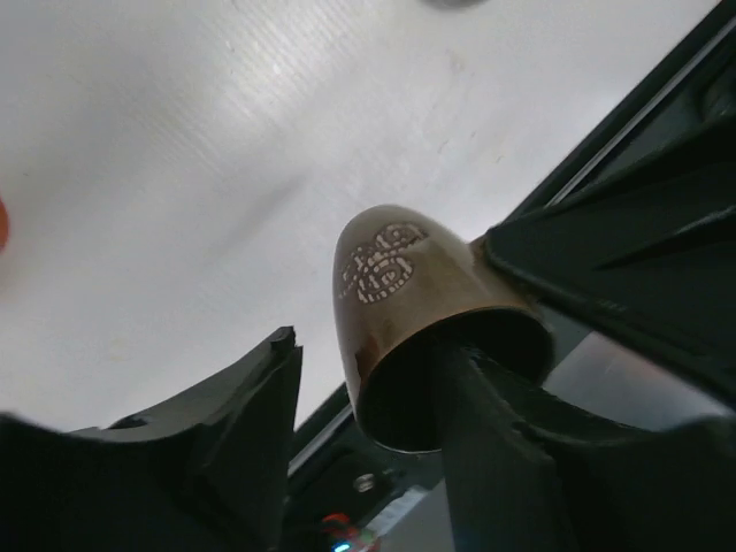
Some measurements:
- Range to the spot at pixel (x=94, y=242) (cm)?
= 25
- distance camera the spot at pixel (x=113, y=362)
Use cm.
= 28
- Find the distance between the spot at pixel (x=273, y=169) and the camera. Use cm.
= 27
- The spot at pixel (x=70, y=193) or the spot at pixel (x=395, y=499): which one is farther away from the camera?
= spot at pixel (x=395, y=499)
